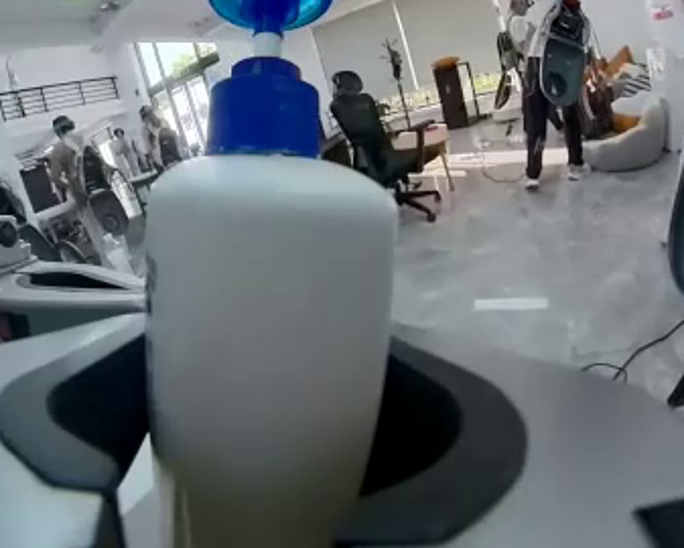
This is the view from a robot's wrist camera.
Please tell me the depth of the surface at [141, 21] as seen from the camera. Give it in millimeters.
2532
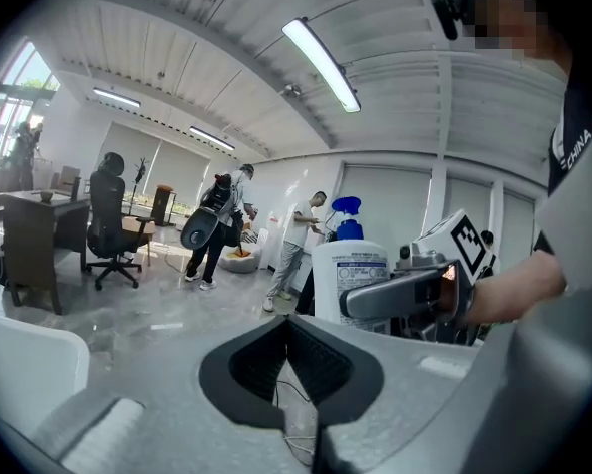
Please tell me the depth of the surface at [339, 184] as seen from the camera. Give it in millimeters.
2762
